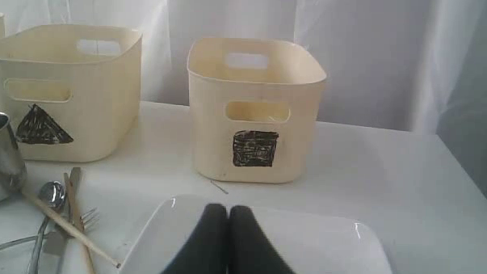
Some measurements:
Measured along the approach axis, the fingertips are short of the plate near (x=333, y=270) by twenty-two centimetres.
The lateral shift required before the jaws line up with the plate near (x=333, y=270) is eleven centimetres to the right.
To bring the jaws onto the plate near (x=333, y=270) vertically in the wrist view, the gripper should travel twenty centimetres down.
